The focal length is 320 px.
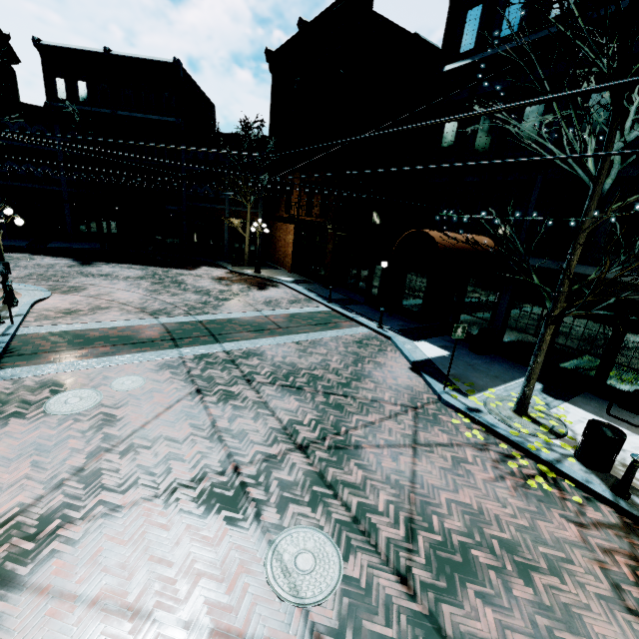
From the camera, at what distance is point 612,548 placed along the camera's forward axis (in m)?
4.99

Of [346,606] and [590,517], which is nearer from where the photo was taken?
[346,606]

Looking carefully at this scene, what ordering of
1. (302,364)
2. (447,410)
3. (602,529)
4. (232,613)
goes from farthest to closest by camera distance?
(302,364) → (447,410) → (602,529) → (232,613)

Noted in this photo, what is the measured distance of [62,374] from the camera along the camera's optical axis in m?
7.97

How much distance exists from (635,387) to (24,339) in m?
17.8

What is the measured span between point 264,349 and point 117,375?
4183 mm

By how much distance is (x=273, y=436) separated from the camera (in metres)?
6.62

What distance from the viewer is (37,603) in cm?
357

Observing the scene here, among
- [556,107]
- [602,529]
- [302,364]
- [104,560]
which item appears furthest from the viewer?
[302,364]

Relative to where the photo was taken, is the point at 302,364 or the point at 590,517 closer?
the point at 590,517

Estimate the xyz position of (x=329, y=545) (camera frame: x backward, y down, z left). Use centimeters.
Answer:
(-454, 321, -15)

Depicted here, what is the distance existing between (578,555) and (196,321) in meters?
12.1

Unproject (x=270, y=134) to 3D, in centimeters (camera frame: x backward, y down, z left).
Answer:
(-2508, -1454, 388)

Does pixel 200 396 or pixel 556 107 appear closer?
pixel 556 107

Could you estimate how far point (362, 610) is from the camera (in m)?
3.84

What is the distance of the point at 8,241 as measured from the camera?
24188mm

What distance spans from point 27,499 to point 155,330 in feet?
23.0

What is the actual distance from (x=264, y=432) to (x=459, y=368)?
7012 mm

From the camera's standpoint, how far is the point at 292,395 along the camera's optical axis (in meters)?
8.18

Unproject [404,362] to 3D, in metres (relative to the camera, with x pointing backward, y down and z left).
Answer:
(-10.91, 1.48, -2.91)

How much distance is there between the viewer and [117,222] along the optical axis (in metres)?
28.2

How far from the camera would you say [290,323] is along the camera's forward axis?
13.4 m

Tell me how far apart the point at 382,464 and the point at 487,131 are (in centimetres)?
1242
